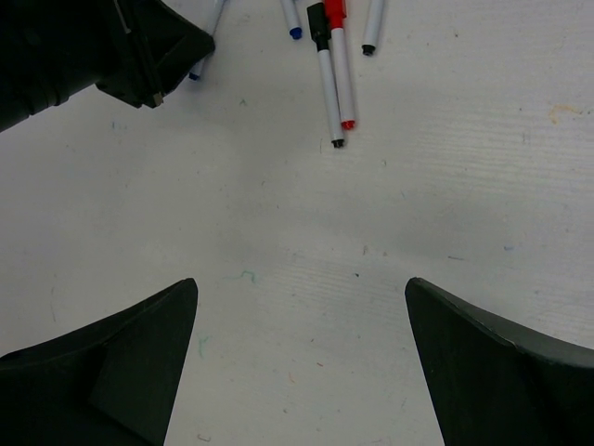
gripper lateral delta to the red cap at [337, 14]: right: 1 in
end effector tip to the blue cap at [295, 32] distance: 8 in
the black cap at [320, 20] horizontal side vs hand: right
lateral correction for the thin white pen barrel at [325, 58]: right
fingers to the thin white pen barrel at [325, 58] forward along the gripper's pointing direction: 7 in
